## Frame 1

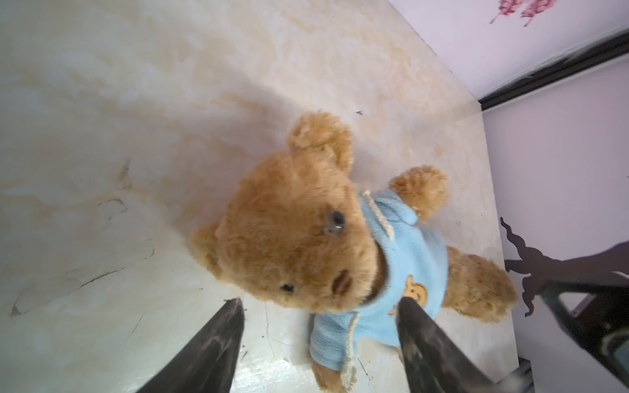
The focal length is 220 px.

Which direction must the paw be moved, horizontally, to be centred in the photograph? Left.
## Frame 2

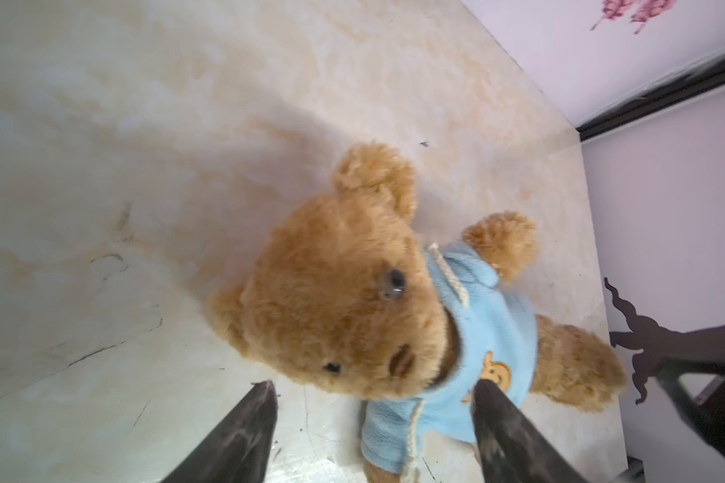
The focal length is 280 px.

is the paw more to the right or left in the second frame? Right.
